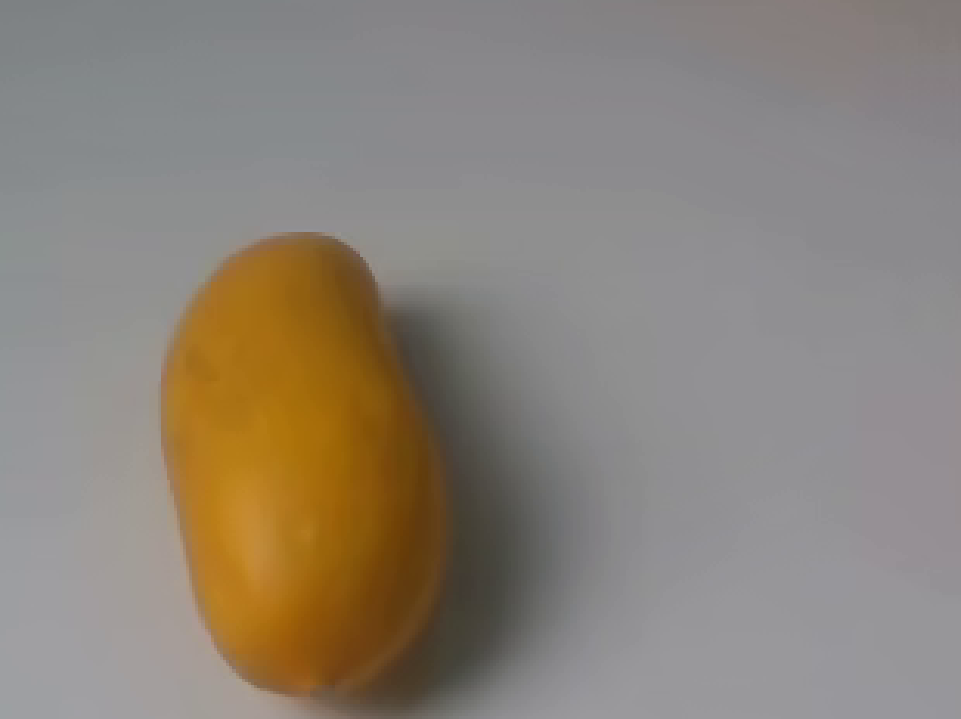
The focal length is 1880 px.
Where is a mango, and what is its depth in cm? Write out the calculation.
Pixel: (302, 466)
Opposite edges: (174, 495), (436, 441)
Size in the image = sqrt((436 - 174)^2 + (495 - 441)^2) = 268 px
True size: about 5.9 cm
Depth = focal length * true size / size in the image = 1880 * 5.9 / 268 = 41.4 cm
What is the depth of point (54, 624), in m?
0.441
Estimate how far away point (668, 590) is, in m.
0.435
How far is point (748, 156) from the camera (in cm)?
52.0
